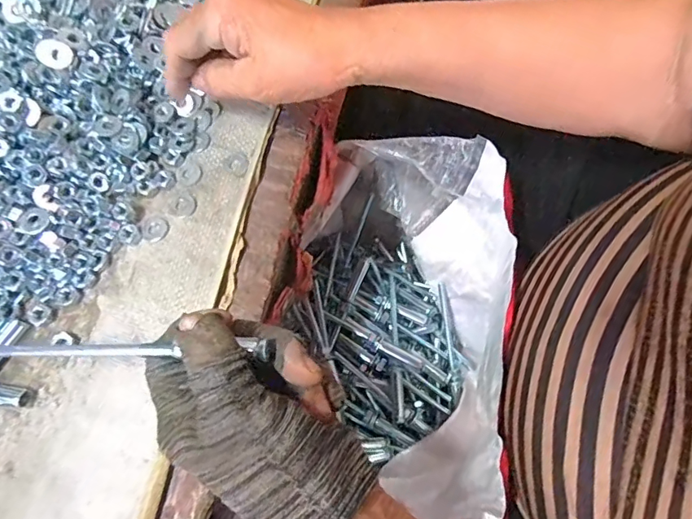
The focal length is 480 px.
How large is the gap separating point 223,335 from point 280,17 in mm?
187

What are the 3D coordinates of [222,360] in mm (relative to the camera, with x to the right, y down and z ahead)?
(-56, 46, 218)

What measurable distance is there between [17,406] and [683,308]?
1.206 feet

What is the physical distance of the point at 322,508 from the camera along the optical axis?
0.211 meters

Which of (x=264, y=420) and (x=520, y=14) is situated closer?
(x=264, y=420)

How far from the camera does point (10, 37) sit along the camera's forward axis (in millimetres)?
345

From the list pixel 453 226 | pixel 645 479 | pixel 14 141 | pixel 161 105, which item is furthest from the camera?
pixel 453 226

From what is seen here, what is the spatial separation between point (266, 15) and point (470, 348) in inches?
14.55

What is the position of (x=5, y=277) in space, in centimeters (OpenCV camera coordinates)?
(-22.2, 1.2, 31.5)

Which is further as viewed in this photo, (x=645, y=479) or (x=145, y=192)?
(x=145, y=192)

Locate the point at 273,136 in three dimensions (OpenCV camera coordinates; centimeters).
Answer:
(-5.4, -9.2, 35.8)

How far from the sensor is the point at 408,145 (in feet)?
1.343

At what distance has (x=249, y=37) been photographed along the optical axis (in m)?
0.281

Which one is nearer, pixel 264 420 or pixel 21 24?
pixel 264 420

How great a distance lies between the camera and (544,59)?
29.2 cm

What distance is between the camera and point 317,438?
222 millimetres

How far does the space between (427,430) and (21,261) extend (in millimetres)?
358

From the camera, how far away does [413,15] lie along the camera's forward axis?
0.964 ft

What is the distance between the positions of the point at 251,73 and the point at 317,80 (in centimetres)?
3.9

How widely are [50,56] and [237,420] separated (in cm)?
29.6

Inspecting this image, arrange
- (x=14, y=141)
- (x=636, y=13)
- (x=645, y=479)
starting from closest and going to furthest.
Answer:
(x=645, y=479) < (x=636, y=13) < (x=14, y=141)

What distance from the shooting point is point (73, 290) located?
32.3cm

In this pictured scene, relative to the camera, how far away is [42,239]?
0.320m
